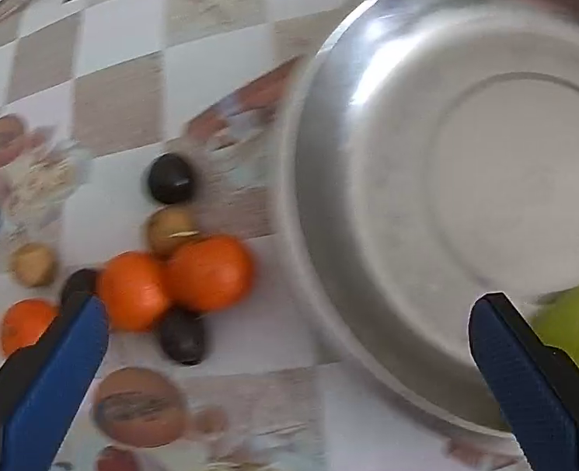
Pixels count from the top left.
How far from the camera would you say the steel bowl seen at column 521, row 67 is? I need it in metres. approx. 0.212 meters
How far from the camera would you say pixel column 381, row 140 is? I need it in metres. approx. 0.218 meters
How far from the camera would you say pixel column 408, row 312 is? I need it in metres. approx. 0.196 meters
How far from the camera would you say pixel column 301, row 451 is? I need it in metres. approx. 0.191 meters
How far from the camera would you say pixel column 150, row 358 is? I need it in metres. approx. 0.217 meters
